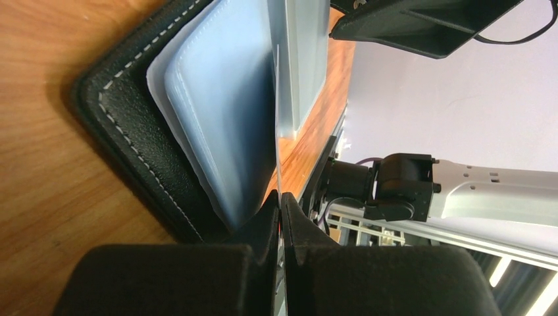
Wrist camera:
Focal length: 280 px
Next, the distance between the spot at 319,117 and the spot at 230,88. (in m)
About 0.240 meters
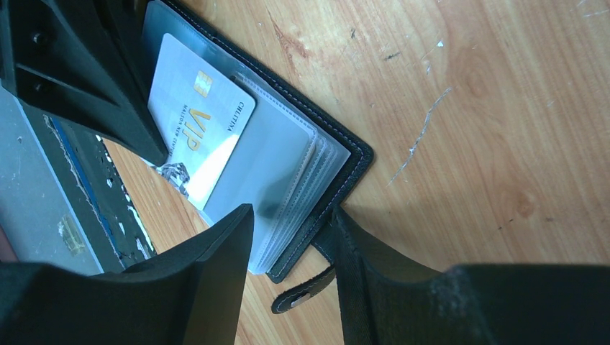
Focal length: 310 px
Next, the distance between the spot at 183,236 and the spot at 329,292. (in m)
About 0.124 meters
